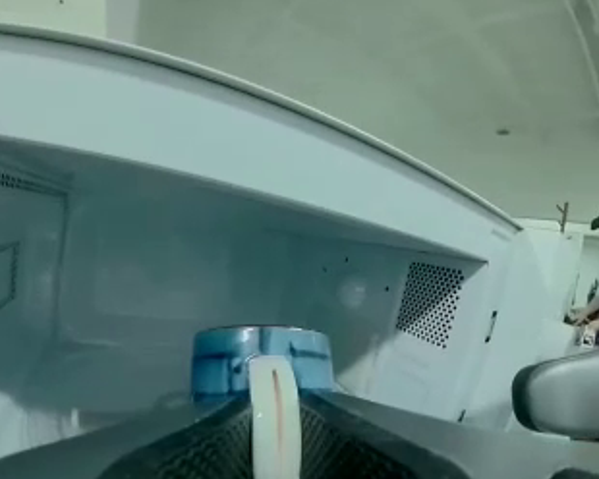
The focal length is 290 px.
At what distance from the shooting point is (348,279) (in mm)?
288

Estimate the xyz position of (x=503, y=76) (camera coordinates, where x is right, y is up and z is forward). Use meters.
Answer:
(2.467, 1.960, 2.953)

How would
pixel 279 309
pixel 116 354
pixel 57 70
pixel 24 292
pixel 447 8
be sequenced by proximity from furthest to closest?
pixel 447 8 > pixel 279 309 > pixel 116 354 > pixel 24 292 > pixel 57 70

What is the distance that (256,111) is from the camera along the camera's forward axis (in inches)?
3.54

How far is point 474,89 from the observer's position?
3340mm

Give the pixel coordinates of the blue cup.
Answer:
(228, 358)

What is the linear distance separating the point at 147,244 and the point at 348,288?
0.228 meters

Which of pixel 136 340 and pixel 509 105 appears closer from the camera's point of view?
pixel 136 340

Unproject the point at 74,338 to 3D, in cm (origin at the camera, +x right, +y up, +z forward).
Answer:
(-25.7, -11.3, 26.6)

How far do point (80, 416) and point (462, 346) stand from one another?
28.2cm

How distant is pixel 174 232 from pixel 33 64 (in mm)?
280

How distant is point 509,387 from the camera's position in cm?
18.3

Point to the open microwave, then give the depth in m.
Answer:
(33, 292), 0.213 m

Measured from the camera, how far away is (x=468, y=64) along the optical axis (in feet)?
9.653

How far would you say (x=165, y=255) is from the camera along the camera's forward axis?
320mm

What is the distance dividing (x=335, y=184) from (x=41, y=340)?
319mm

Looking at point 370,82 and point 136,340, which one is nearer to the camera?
point 136,340

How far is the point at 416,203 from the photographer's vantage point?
13.3 cm

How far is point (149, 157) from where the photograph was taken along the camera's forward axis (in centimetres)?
7.6
